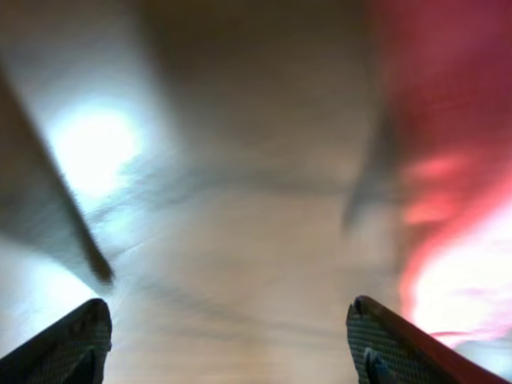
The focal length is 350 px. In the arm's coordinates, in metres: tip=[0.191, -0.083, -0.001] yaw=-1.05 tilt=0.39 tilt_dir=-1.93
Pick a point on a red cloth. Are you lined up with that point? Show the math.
Red cloth: at (475, 52)
Going straight down, the gripper lands at: (216, 274)
Offset right in the picture ≈ 0.057 m
Offset up in the picture ≈ 0.063 m
Picture right, in the arm's axes = (cos(yaw), sin(yaw)) = (cos(-1.05), sin(-1.05)) = (0.498, -0.867)
Picture up, in the arm's axes = (-sin(yaw), cos(yaw)) = (0.867, 0.498)
Move = offset right · picture right + offset up · picture up = 0.057 · (0.498, -0.867) + 0.063 · (0.867, 0.498) = (0.083, -0.018) m
Goal = tip + move = (0.191, -0.083) + (0.083, -0.018) = (0.274, -0.101) m
Length of the move = √(0.083² + (-0.018)²) = 0.085 m
Lined up (within 0.02 m)? 0.085 ≥ 0.02, so no
